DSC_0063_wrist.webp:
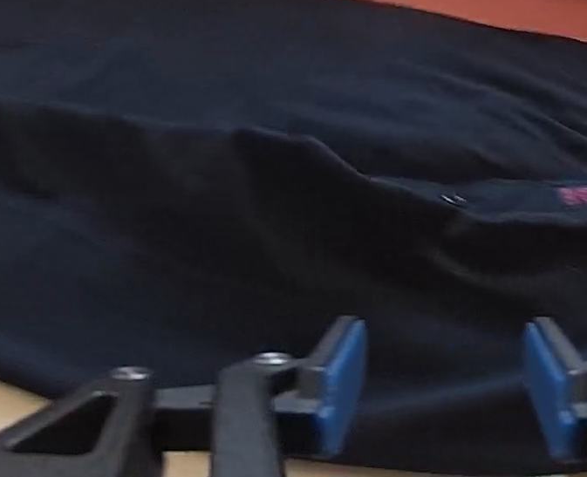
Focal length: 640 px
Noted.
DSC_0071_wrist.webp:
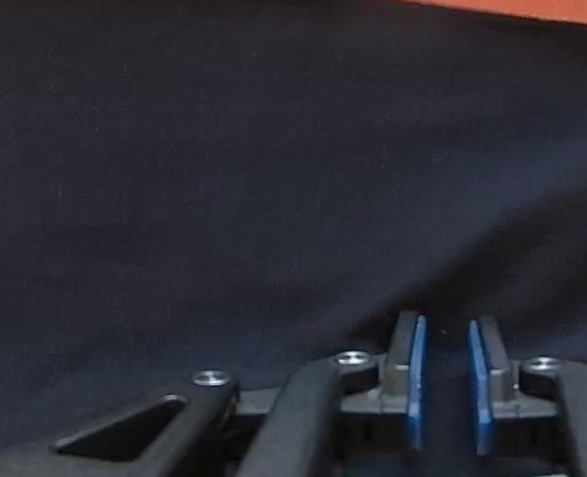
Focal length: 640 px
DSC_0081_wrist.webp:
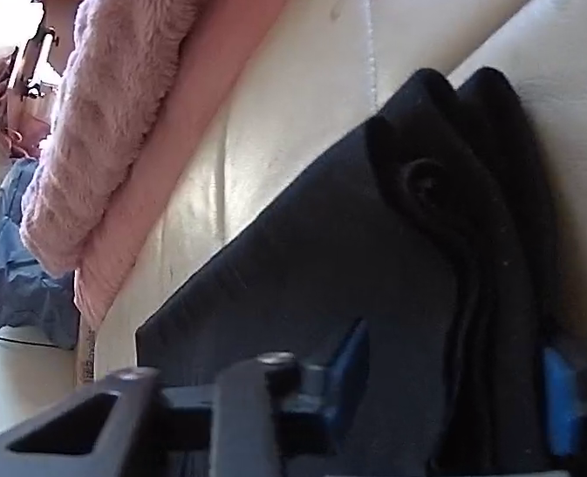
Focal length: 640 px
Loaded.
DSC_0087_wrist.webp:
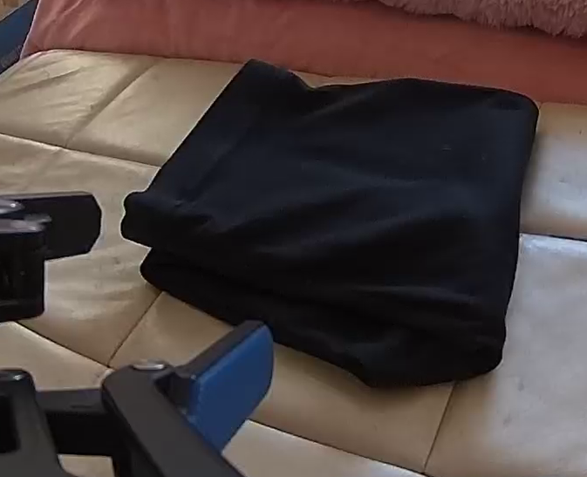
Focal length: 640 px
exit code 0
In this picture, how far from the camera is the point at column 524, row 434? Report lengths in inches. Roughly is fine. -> The distance from the camera to the point at column 524, row 434 comes out to 11 in.
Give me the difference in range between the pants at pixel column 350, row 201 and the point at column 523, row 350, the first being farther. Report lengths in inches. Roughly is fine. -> Measured from the camera, the pants at pixel column 350, row 201 sit behind the point at column 523, row 350 by 2 in.
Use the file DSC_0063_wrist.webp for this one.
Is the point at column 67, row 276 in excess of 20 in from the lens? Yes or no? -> no
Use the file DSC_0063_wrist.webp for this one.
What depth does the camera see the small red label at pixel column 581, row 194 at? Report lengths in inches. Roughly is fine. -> The distance from the camera to the small red label at pixel column 581, row 194 is 14 in.
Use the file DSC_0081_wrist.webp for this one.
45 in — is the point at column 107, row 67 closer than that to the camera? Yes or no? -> yes
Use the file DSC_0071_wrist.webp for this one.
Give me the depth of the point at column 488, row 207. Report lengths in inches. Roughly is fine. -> In camera coordinates, the point at column 488, row 207 has a depth of 8 in.
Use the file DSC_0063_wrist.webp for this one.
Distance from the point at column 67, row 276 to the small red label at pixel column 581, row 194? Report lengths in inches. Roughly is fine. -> The distance separating the small red label at pixel column 581, row 194 and the point at column 67, row 276 is roughly 12 in.
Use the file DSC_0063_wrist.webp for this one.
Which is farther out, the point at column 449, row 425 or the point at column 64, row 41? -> Measured from the camera, the farther of the point at column 449, row 425 and the point at column 64, row 41 is the point at column 64, row 41.
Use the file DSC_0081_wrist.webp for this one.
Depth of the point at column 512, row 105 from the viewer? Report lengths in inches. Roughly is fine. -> The point at column 512, row 105 has a depth from the camera of 6 in.
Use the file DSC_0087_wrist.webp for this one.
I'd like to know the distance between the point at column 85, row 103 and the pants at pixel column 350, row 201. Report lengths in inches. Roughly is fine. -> The distance of the point at column 85, row 103 from the pants at pixel column 350, row 201 is about 14 in.
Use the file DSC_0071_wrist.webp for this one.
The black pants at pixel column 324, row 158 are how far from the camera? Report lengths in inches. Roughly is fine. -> The black pants at pixel column 324, row 158 appear at a camera distance of 9 in.
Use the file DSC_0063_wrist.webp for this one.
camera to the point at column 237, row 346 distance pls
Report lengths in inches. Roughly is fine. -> Measured from the camera, the point at column 237, row 346 is 13 in away.
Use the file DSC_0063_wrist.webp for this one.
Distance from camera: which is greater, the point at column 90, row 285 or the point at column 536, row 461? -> Between the point at column 90, row 285 and the point at column 536, row 461, the one lying at greater depth is the point at column 90, row 285.
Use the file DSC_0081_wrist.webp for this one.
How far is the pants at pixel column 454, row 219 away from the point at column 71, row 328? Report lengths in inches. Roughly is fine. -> A straight line from the pants at pixel column 454, row 219 to the point at column 71, row 328 would be 68 in long.
